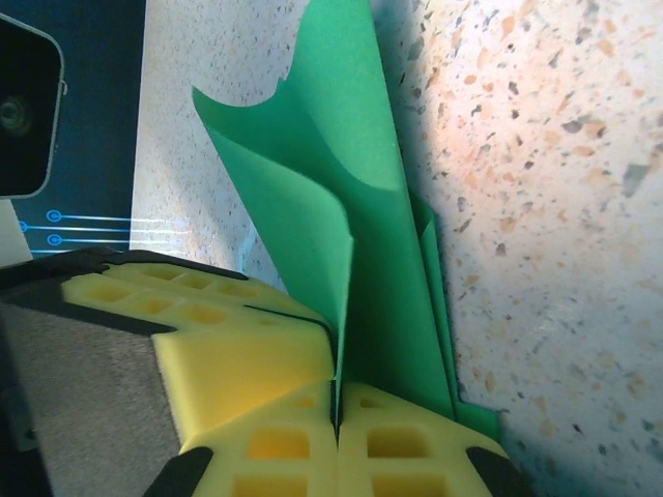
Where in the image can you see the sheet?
(357, 238)

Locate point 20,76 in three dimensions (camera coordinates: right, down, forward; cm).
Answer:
(-7.8, -4.4, 10.1)

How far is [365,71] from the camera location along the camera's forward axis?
0.295 ft

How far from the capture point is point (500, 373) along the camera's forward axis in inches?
2.81

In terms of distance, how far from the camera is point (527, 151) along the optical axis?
67 millimetres

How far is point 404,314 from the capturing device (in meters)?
0.087

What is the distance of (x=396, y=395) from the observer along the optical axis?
0.091 metres

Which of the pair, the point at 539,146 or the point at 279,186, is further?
the point at 279,186

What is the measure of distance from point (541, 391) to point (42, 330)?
0.091 m

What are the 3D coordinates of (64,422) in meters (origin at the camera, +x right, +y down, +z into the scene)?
(-0.054, 0.034, 0.081)

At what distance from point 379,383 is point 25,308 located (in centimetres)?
7.5

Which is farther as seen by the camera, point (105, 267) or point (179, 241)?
point (179, 241)

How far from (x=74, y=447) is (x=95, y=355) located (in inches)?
0.84

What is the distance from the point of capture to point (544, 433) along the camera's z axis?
6.5 centimetres

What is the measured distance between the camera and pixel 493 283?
0.073 metres

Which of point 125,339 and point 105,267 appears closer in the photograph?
point 125,339

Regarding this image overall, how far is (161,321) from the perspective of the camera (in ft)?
0.274

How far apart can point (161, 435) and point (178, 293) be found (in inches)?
1.31
